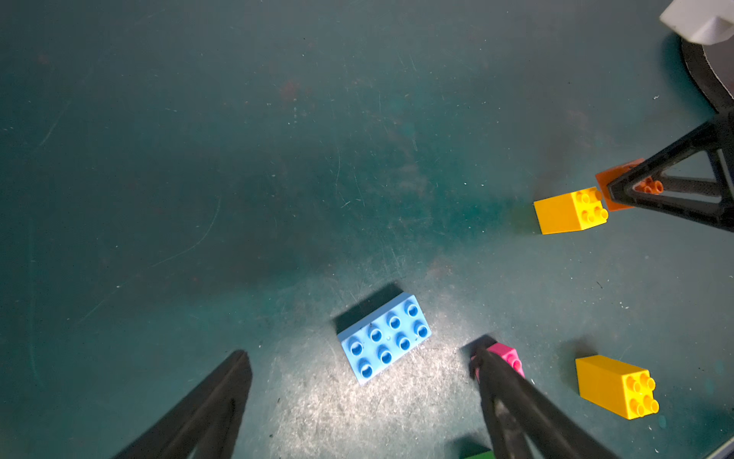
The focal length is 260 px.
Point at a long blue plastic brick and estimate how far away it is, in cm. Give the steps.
Position in the image: (383, 337)
Edges: (348, 360), (422, 313)
Apparent size = sqrt((422 - 348)^2 + (360 - 313)^2) = 88 px
Real size: about 6.1 cm
Depth = focal length * real size / apparent size = 260 * 6.1 / 88 = 18.0 cm
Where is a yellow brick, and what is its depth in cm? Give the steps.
Position in the image: (574, 211)
Edges: (567, 193), (576, 230)
Apparent size = sqrt((576 - 567)^2 + (230 - 193)^2) = 38 px
Real size: about 3.1 cm
Depth = focal length * real size / apparent size = 260 * 3.1 / 38 = 21.2 cm
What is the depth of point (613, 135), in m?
0.295
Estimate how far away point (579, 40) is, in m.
0.301
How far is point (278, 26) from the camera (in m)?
0.212
